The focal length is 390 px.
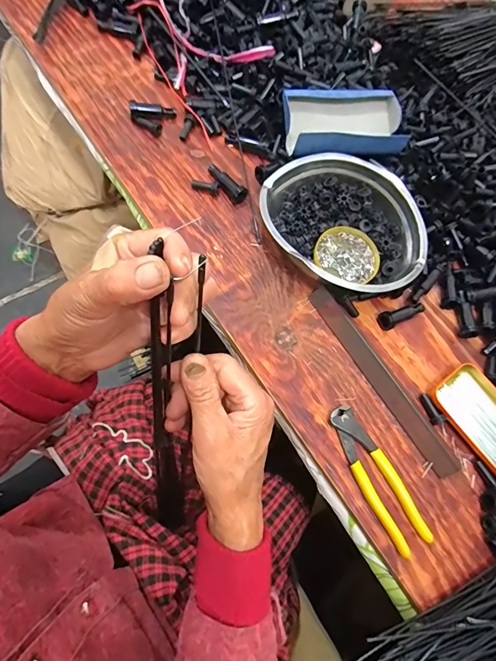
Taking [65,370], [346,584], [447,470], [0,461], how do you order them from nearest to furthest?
[65,370]
[0,461]
[447,470]
[346,584]

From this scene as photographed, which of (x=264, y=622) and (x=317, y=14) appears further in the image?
(x=317, y=14)

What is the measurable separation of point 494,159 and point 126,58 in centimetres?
58.6

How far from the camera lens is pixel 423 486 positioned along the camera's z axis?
45.3cm

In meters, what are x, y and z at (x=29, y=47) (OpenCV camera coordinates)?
(-0.341, -0.442, 0.612)

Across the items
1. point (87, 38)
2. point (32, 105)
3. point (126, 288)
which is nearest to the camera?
point (126, 288)

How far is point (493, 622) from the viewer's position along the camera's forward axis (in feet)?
1.28

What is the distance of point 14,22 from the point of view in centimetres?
61.6

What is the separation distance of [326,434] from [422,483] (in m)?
0.12

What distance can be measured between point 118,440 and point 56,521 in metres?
0.13

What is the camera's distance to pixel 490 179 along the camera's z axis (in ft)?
1.82

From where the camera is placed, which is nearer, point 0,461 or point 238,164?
point 0,461

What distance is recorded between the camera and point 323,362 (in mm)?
489

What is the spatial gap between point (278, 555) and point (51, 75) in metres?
0.80

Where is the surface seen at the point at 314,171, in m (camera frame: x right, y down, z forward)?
(0.092, -0.218, 0.537)

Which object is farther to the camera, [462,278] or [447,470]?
[462,278]

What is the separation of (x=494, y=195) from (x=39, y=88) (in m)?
0.88

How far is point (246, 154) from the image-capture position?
1.918 ft

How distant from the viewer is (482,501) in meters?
0.46

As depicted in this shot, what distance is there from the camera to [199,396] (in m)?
0.28

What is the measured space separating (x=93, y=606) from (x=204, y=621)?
8.5 centimetres

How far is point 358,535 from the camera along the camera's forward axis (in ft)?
1.47

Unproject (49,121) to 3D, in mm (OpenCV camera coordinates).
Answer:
(-430, -453, 850)
